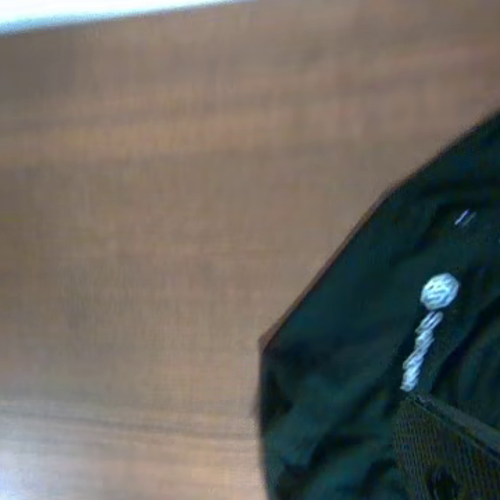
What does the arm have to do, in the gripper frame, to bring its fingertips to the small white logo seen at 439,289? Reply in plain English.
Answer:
The fingertips will meet the small white logo seen at 439,289 after a gripper-frame move of 20 cm to the right, 11 cm down and 24 cm forward.
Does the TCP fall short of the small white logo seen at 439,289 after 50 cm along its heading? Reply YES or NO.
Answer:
NO
